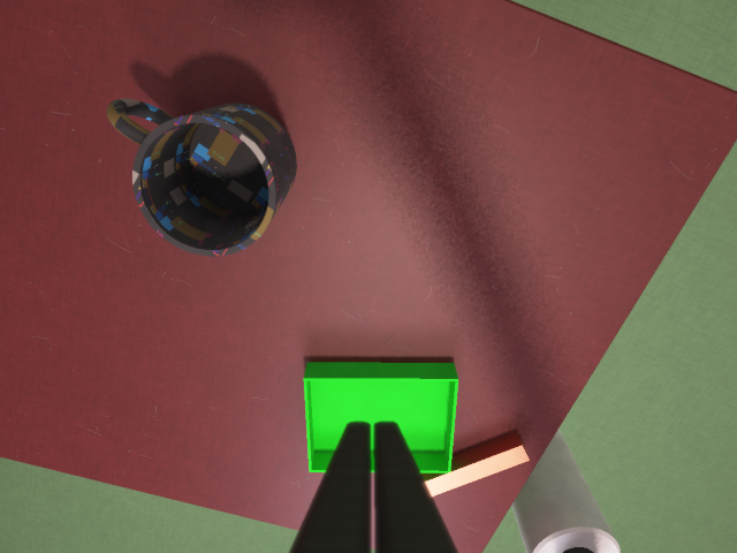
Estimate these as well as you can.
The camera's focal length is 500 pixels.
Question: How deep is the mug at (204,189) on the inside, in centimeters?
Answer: 8.5

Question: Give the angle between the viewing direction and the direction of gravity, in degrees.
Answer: 23

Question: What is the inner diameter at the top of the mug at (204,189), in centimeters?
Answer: 7.4

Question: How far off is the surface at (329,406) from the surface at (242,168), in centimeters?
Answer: 22.2

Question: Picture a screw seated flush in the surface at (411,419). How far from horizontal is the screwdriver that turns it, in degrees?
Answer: 90

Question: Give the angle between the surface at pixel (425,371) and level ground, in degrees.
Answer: 90

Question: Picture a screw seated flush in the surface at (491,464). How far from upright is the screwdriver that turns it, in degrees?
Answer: 1

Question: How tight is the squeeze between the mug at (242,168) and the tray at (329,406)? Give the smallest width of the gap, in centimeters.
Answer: 13.7

